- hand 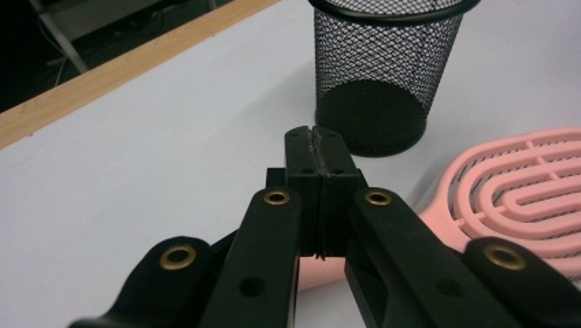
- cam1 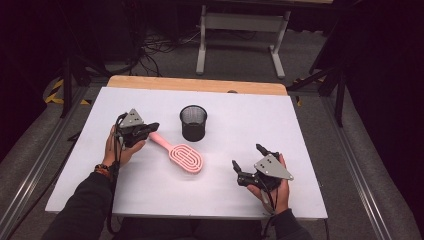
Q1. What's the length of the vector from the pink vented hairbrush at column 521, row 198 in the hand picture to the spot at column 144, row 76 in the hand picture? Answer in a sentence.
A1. It's about 0.322 metres.

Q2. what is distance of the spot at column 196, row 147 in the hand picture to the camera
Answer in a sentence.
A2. It's about 0.231 metres away.

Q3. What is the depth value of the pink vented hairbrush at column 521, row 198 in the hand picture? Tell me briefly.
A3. Approximately 0.143 metres.

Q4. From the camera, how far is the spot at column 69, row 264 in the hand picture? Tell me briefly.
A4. Around 0.177 metres.

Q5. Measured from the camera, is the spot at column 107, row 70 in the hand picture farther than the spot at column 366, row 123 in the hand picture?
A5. yes

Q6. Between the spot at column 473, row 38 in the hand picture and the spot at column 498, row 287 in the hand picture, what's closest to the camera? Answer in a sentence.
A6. The closer one is the spot at column 498, row 287 in the hand picture.

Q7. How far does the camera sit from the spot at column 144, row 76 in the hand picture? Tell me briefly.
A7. Roughly 0.301 metres from the viewpoint.

